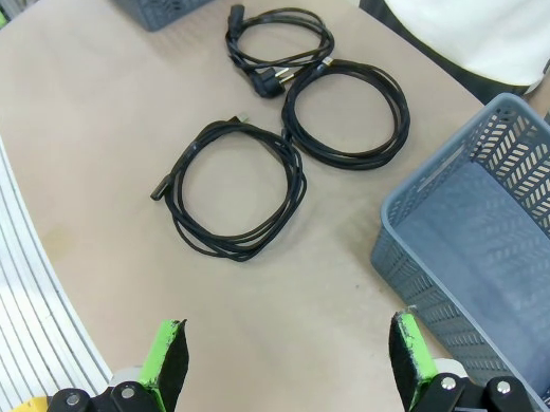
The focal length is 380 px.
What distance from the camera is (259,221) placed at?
437 millimetres

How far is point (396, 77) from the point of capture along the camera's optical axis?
1.664 ft

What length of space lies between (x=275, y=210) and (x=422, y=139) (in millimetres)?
213

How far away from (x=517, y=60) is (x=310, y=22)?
32.7 cm

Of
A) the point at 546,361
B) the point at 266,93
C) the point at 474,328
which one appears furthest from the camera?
the point at 266,93

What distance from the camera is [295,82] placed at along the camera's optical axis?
48.9 centimetres

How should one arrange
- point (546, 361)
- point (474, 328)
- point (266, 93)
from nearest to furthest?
point (474, 328) < point (546, 361) < point (266, 93)

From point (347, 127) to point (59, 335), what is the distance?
1.783 feet

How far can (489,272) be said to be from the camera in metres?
0.393

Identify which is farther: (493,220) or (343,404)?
(493,220)

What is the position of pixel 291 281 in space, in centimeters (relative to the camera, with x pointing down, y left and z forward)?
(8.2, -1.8, 40.8)

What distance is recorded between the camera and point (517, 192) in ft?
1.347

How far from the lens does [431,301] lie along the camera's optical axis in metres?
0.315

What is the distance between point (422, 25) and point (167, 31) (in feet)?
1.336

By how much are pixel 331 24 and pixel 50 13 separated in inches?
23.00

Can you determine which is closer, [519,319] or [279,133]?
[519,319]

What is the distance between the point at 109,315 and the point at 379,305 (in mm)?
306

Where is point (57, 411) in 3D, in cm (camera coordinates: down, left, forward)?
(5.2, 5.6, 7.6)

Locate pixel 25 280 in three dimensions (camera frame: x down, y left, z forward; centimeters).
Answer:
(12.9, 44.3, 56.9)

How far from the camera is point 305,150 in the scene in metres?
0.463

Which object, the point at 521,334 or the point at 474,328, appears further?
the point at 521,334

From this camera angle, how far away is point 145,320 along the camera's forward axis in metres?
0.400

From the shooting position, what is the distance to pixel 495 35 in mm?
450
